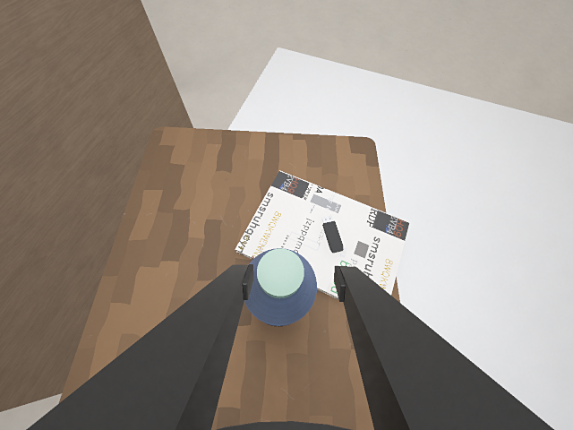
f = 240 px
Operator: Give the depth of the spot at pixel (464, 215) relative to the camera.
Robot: approximately 0.368 m
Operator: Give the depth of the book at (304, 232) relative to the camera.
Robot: approximately 0.333 m
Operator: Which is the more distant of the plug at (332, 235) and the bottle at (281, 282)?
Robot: the plug
